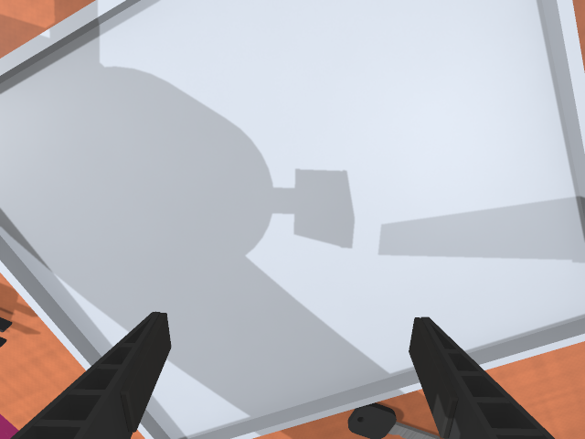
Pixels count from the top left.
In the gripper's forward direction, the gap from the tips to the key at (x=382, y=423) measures 5.4 cm.
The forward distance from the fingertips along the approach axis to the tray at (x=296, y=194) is 5.4 cm.
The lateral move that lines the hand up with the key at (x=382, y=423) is 5.0 cm right.
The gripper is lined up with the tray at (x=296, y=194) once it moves 0.2 cm right and 2.7 cm up.
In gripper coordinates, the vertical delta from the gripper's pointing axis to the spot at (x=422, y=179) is 3.4 cm up.
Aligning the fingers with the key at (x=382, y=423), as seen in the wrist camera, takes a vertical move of 10.7 cm down.
